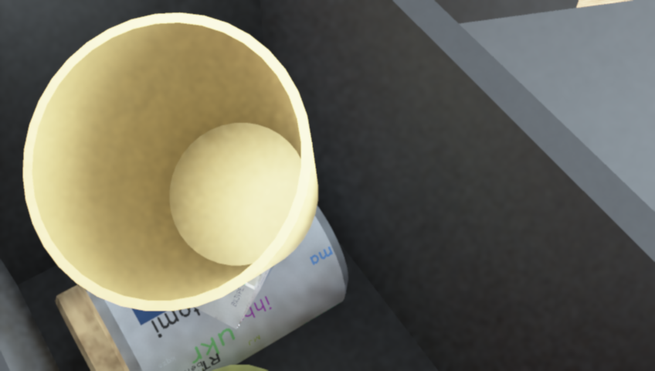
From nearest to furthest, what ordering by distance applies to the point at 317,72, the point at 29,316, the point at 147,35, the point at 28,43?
the point at 147,35, the point at 28,43, the point at 317,72, the point at 29,316

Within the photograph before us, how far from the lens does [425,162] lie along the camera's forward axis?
35.3cm

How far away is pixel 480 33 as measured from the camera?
610 mm

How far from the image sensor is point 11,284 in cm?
44.0

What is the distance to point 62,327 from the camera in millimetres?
472

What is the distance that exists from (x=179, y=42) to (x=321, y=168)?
0.690 ft

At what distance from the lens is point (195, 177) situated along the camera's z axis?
1.106 feet

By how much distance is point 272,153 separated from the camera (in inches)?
13.12

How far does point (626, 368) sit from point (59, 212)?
199mm

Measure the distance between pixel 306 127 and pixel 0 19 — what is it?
17.7cm

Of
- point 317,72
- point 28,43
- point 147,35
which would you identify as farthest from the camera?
point 317,72

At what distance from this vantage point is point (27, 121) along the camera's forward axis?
0.401 meters

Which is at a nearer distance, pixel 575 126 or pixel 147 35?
pixel 147 35

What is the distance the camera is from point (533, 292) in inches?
12.74

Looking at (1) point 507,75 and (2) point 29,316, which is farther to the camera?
(2) point 29,316

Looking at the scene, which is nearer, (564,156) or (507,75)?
(564,156)

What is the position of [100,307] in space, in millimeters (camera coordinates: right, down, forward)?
(-107, 57, 393)

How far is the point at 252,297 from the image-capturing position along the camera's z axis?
13.55 inches

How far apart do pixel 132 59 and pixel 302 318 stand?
0.649ft

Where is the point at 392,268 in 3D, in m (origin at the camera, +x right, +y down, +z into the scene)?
(0.035, 0.044, 0.446)

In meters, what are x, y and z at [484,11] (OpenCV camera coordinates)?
(0.156, -0.172, 0.826)

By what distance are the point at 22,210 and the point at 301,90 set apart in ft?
0.530

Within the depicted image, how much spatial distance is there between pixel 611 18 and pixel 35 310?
448 mm
